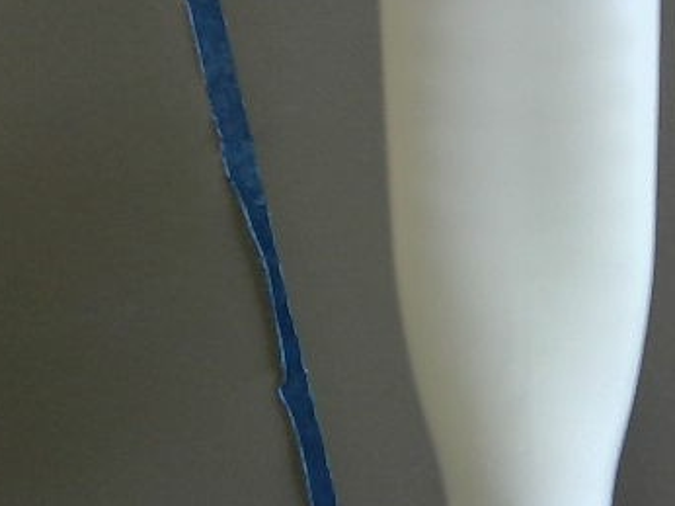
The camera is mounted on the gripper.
please estimate depth for the black-bristled brush at pixel x=519, y=88
(Unit: centimetres) Use a full sentence.
Answer: Along the camera's viewing axis, the black-bristled brush at pixel x=519, y=88 is 10.4 cm out.
Give me the range from the camera to the surface at x=397, y=167. (Unit: centimetres) Use a full sentence.
Answer: Measured from the camera, the surface at x=397, y=167 is 11.7 cm away.
Tell me the distance from the camera to the surface at x=556, y=151. (Unit: centimetres) Use a full sentence.
Answer: The scene depth at the surface at x=556, y=151 is 10.5 cm.
how far away is the surface at x=168, y=260 from the camera in this shot
(Unit: centimetres) Use a full sentence.
Answer: The camera is separated from the surface at x=168, y=260 by 27.8 cm.
